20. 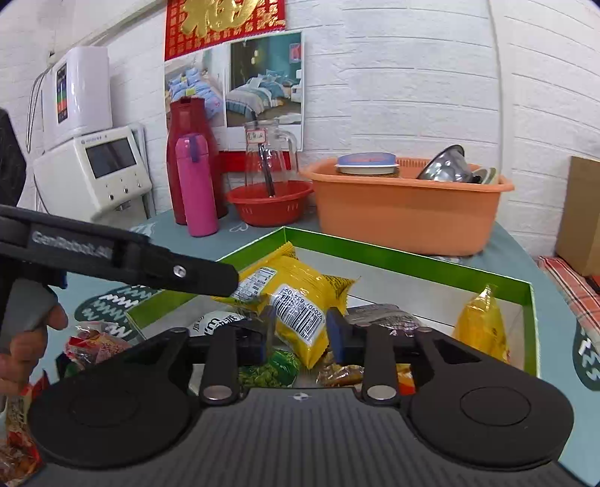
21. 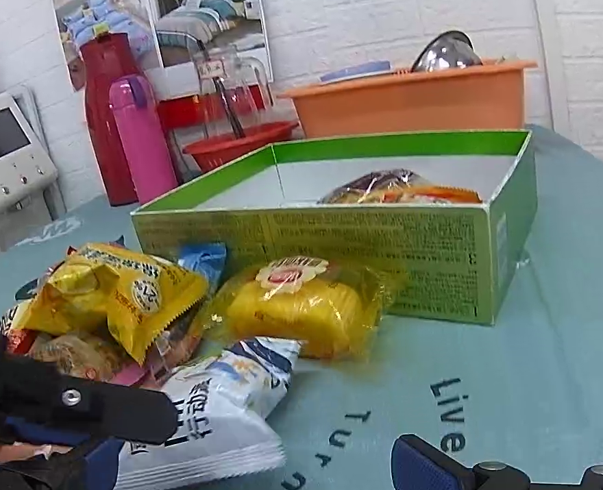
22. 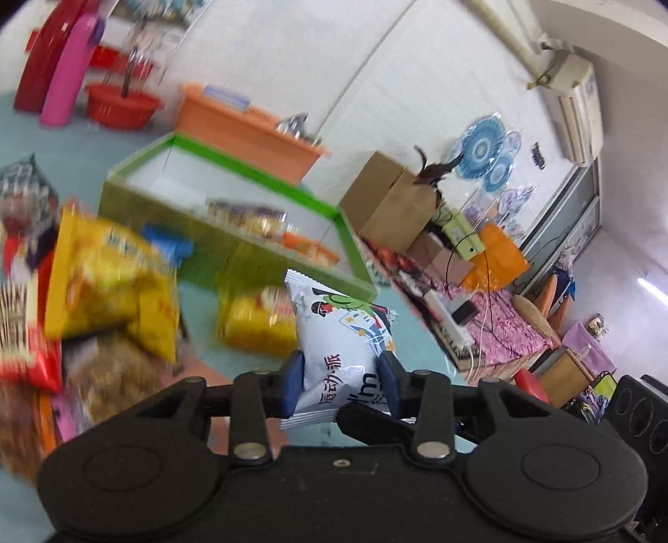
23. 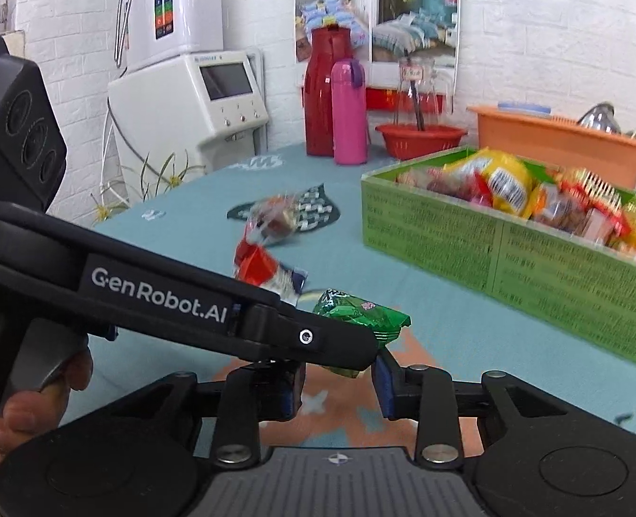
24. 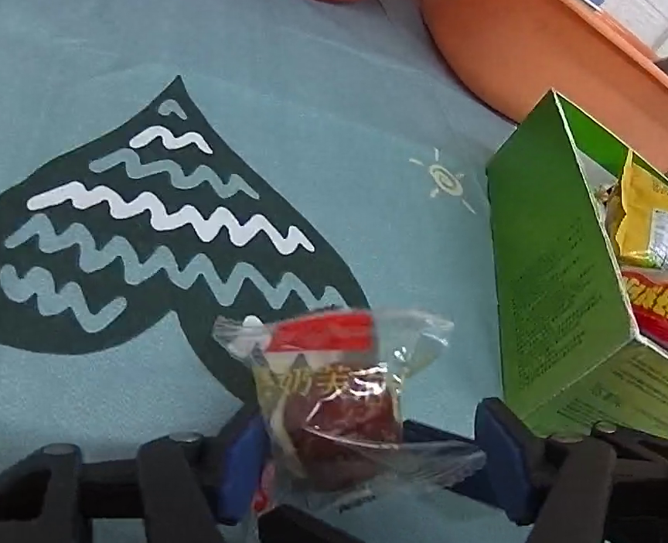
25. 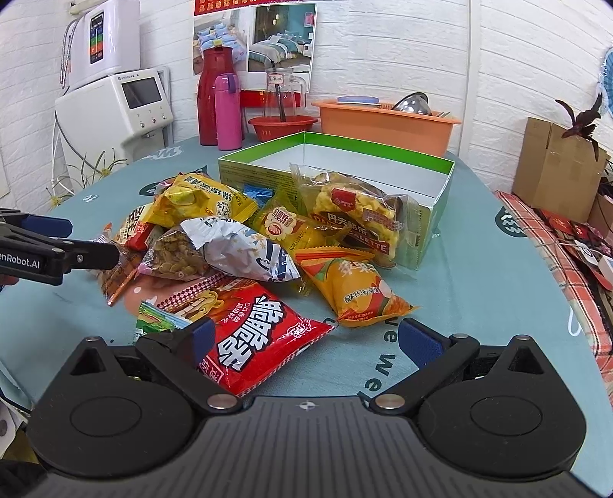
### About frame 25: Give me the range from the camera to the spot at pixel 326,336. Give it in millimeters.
206

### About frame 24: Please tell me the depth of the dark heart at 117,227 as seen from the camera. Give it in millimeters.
189

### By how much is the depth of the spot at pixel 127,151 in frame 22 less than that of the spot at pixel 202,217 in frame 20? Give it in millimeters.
141

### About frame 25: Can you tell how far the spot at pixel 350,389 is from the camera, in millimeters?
168

